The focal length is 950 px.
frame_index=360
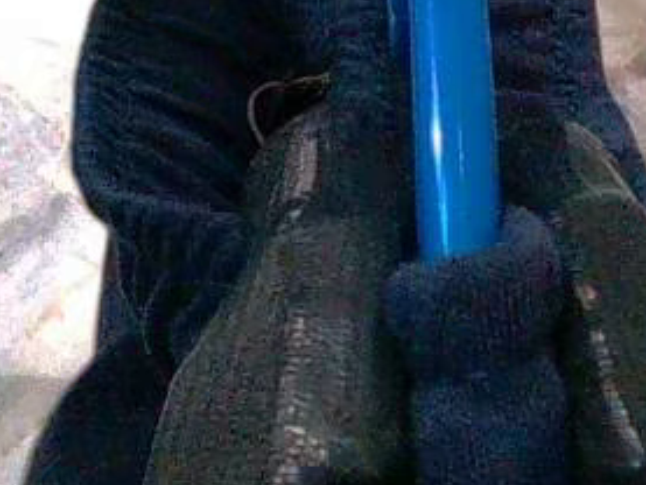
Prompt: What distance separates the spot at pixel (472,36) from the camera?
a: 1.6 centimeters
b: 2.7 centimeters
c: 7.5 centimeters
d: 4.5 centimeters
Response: c

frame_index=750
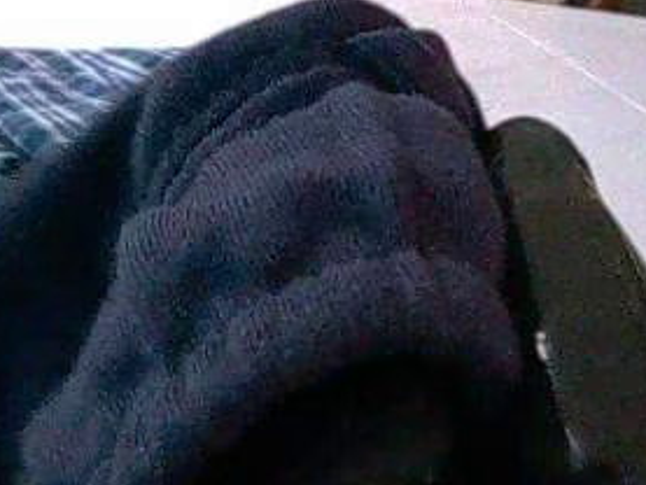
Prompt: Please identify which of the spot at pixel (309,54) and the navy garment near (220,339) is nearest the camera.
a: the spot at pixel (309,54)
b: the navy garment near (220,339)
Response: b

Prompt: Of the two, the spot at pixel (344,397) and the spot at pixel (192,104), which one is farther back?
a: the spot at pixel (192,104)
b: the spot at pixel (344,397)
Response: a

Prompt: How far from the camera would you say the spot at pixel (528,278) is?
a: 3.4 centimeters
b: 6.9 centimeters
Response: b

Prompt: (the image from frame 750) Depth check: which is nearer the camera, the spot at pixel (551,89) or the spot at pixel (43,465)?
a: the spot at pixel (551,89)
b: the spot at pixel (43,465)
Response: b

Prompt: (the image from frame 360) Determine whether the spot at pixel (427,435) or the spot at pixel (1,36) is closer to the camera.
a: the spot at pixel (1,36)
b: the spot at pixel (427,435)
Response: b

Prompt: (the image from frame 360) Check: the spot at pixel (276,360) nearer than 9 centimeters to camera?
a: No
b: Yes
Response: b

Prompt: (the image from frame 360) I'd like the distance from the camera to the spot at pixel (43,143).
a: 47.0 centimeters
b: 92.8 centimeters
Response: b

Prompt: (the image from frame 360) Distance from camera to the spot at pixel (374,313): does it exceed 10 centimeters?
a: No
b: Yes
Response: a

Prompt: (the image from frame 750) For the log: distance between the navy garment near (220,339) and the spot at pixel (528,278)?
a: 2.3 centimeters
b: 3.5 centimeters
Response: a

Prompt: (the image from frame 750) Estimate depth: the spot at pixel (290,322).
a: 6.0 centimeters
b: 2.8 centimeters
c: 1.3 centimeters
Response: a

